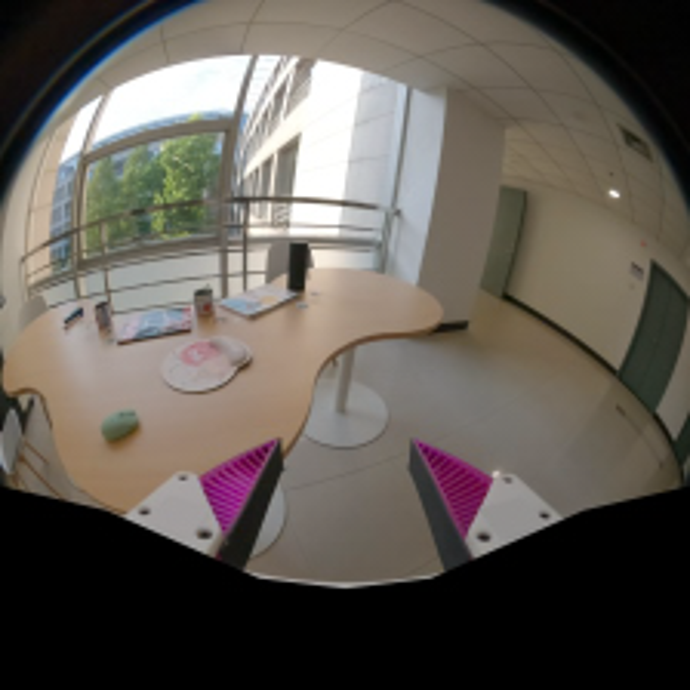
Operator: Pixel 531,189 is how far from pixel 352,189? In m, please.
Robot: 3.556
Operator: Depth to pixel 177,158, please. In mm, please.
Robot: 1411
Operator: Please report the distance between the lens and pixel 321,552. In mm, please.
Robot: 837
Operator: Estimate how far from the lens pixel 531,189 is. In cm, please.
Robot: 339.6
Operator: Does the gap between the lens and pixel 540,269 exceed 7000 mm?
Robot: no
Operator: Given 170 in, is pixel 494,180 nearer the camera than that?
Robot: yes
